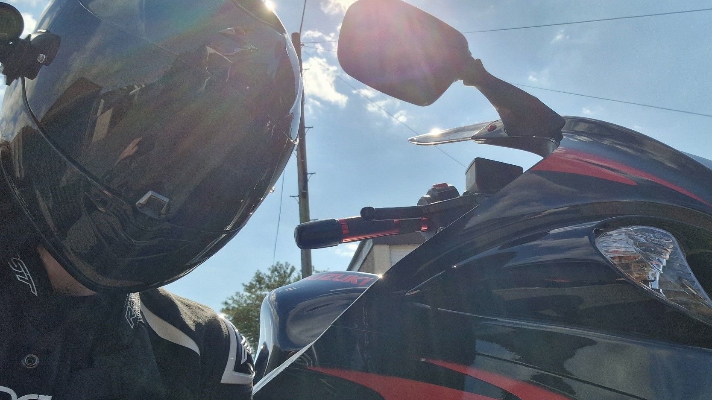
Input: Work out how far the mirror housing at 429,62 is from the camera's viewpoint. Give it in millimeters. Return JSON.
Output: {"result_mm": 701}
